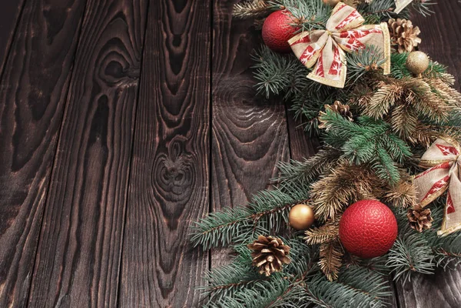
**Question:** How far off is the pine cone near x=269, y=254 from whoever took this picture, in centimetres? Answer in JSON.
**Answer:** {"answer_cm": 95.9}

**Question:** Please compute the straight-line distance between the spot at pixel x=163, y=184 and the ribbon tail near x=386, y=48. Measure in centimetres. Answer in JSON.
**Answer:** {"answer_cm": 35.0}

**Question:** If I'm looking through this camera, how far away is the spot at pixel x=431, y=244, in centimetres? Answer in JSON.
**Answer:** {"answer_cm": 97.9}

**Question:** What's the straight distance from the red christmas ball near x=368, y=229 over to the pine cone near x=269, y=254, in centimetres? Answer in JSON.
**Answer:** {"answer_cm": 12.1}

